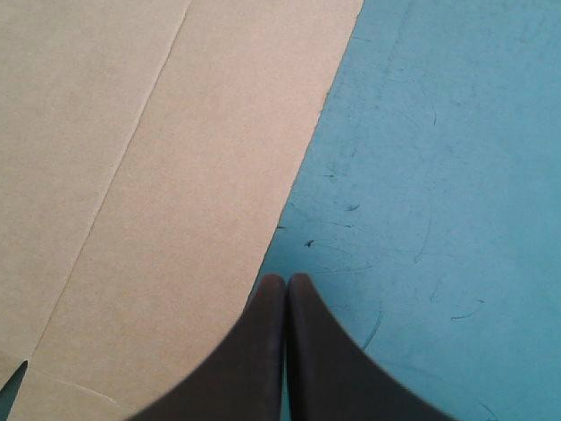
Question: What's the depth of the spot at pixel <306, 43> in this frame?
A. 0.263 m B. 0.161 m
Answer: A. 0.263 m

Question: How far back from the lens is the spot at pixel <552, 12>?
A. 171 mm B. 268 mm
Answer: B. 268 mm

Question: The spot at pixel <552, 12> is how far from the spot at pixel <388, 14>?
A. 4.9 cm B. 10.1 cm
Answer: B. 10.1 cm

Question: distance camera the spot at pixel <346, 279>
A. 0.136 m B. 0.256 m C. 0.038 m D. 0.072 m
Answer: B. 0.256 m

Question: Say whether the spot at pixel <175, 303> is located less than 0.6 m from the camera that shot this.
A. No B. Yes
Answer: B. Yes

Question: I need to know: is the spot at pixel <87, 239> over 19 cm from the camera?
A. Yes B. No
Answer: A. Yes

